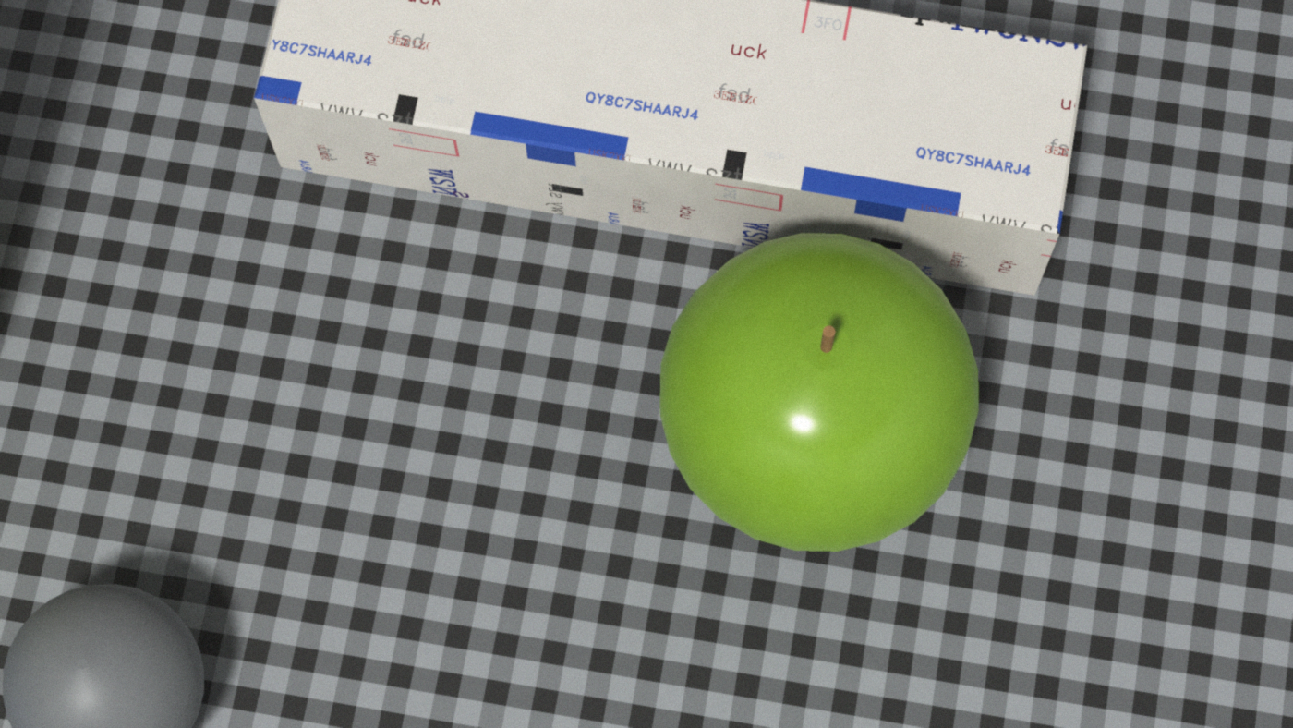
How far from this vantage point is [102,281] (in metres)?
0.608

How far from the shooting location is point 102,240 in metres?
0.611

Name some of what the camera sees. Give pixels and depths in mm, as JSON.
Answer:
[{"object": "ball", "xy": [103, 663], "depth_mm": 537}]

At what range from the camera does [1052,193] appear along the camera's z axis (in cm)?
56.6

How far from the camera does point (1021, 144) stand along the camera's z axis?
570 mm

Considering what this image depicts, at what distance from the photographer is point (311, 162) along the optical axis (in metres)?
0.608

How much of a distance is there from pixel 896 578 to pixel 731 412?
73 mm

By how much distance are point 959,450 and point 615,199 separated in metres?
0.103

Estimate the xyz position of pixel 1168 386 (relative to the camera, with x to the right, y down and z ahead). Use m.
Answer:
(0.121, 0.005, 0.597)

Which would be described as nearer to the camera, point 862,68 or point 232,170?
point 862,68

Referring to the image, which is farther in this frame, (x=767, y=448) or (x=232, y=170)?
(x=232, y=170)

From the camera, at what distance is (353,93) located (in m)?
0.575

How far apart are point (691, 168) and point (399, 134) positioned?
0.221 ft

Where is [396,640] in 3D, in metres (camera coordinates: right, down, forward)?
(-0.056, 0.062, 0.581)

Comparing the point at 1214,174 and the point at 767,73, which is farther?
the point at 1214,174

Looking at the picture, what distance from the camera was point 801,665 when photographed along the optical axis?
57.8 cm

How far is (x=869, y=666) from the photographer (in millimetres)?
578

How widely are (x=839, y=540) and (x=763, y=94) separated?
0.102m
